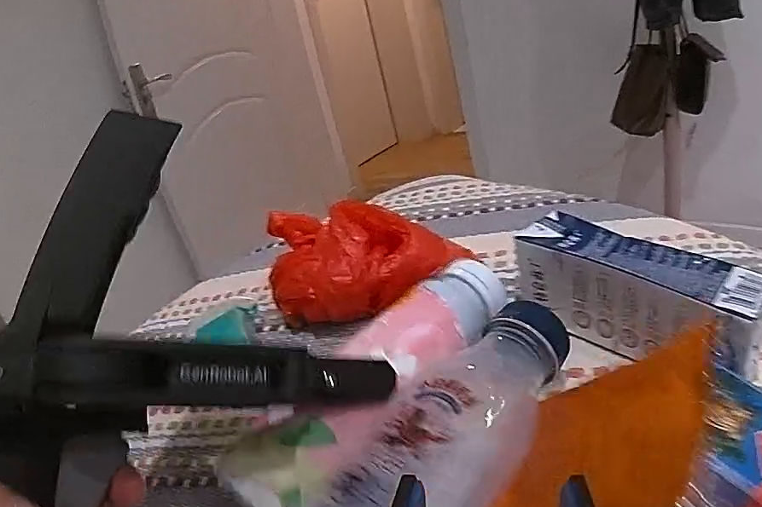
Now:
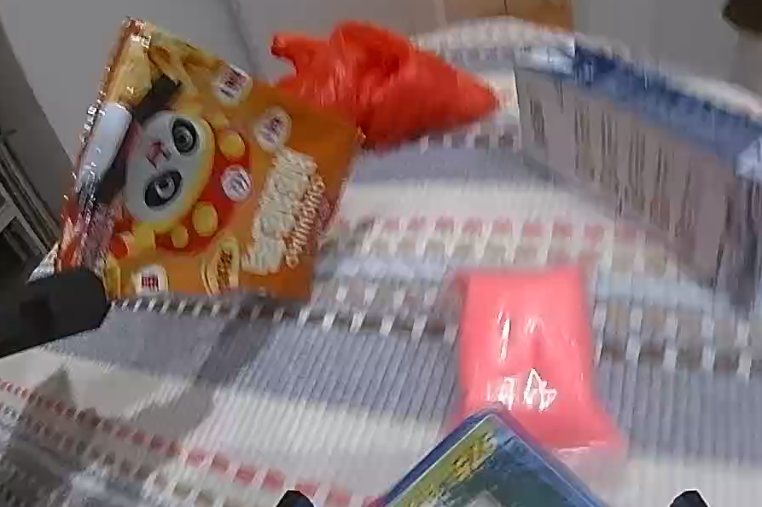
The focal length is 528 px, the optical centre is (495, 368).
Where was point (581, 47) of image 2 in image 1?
[560, 213]
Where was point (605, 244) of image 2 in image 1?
hidden
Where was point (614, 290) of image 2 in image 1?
hidden
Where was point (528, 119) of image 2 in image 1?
[529, 283]
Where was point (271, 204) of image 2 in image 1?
hidden
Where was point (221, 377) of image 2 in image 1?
out of view
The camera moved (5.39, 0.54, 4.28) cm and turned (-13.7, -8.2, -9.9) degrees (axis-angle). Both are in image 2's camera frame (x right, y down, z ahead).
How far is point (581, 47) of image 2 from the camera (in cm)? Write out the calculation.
Same point in image 1: (560, 213)
Lens distortion: too large to triangulate
Depth ≈ 19.6 cm
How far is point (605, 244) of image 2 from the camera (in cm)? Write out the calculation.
Same point in image 1: hidden, so can't triangulate
Depth ≈ 19.3 cm
